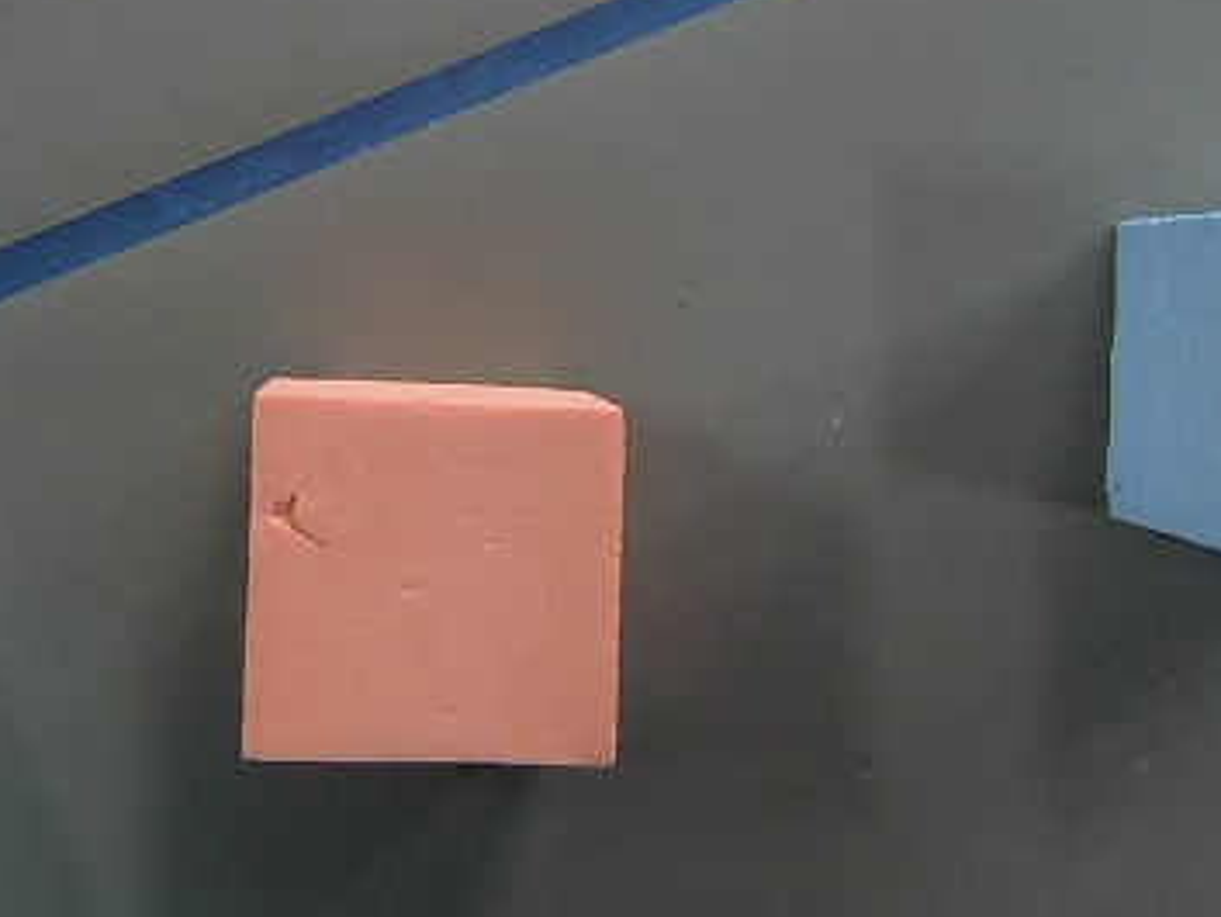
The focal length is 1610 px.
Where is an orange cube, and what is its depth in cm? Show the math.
Pixel: (430, 520)
Edges: (429, 759), (437, 386)
Size in pixels = √((437 - 429)² + (759 - 386)²) = 373 px
Actual size ≈ 6.2 cm
Distance from the camera = focal length × actual size / size in pixels = 1610 × 6.2 / 373 = 26.8 cm
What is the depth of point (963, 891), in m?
0.328
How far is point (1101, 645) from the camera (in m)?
0.330
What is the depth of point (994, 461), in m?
0.331
